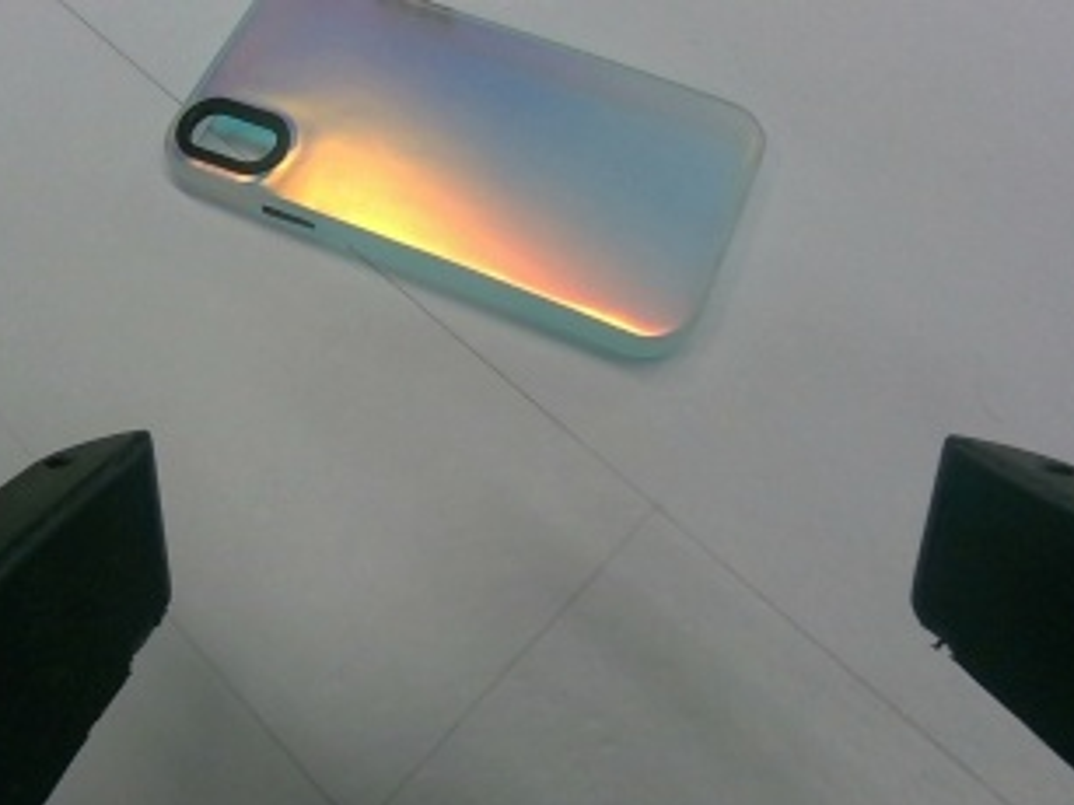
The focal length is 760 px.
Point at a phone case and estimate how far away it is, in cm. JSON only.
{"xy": [523, 173], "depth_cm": 19.3}
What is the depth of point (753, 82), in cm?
20.8
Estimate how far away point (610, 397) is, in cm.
18.0
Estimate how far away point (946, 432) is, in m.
0.172
